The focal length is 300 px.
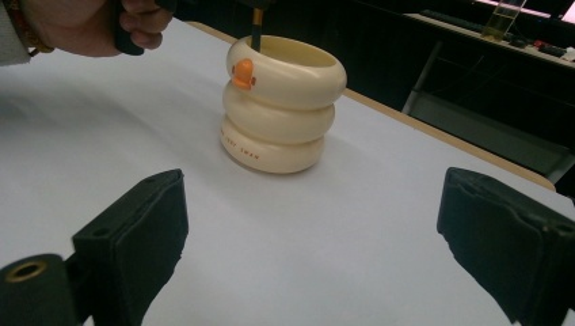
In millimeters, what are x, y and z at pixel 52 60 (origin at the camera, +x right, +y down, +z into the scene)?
(-278, -121, 346)

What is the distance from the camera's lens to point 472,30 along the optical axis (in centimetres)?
120.0

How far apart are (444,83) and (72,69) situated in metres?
1.664

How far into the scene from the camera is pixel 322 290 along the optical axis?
0.607 ft

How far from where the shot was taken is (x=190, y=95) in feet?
1.177

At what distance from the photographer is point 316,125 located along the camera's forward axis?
0.809 ft

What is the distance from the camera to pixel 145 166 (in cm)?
23.9

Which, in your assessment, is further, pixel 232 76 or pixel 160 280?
pixel 232 76

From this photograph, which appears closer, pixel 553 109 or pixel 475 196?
pixel 475 196

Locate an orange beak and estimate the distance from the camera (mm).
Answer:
(242, 75), 218 mm

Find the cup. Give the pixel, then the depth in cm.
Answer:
[277,102], 22.4 cm

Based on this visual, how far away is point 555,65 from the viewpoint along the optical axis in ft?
3.086

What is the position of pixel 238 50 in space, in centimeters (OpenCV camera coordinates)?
(-3.8, -8.7, 22.8)

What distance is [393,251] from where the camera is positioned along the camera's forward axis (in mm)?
226

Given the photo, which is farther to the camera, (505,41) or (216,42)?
(505,41)

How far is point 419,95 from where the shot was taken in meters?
1.630

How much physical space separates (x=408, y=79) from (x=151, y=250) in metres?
1.754

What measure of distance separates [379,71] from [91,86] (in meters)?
1.578

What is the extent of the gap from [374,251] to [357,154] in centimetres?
13.9
